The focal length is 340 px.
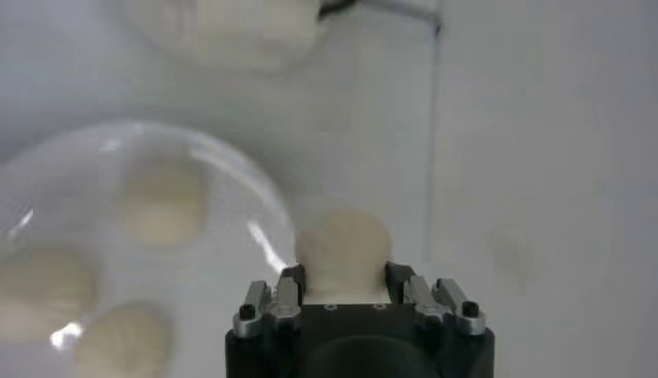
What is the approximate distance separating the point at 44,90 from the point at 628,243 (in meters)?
0.822

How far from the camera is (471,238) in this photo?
1.516 feet

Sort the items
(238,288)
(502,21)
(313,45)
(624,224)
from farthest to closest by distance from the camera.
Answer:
(624,224) → (502,21) → (313,45) → (238,288)

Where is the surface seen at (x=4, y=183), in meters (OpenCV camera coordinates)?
(-0.274, -0.010, 0.282)

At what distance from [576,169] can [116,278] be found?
630mm

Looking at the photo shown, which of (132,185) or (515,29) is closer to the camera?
(132,185)

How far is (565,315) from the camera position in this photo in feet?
1.589

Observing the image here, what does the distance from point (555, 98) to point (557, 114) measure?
0.082 ft

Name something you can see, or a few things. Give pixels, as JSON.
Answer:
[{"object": "bun", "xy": [342, 252]}]

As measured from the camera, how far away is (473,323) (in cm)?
14.5

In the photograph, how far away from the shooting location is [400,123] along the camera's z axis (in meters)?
0.480

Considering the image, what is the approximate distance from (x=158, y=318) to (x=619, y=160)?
729 millimetres

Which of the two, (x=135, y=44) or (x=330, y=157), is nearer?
(x=135, y=44)

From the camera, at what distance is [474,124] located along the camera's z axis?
46.6 cm

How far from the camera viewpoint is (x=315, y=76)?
0.424 metres

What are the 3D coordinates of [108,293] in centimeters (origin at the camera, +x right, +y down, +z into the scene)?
(-21.4, 9.4, 32.1)

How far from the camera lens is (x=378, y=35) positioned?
0.465 meters

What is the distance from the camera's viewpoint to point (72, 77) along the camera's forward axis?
31.5cm
